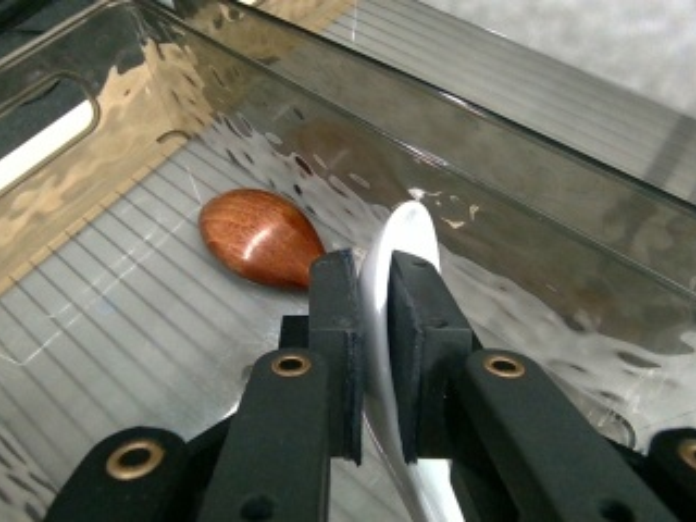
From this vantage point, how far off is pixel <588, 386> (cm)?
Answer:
18.1 cm
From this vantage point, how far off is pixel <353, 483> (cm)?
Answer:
16.7 cm
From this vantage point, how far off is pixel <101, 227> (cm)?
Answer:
21.8 cm
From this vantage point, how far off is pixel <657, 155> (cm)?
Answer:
24.6 cm
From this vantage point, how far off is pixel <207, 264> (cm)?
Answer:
20.9 cm
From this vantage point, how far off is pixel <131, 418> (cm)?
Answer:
17.6 cm
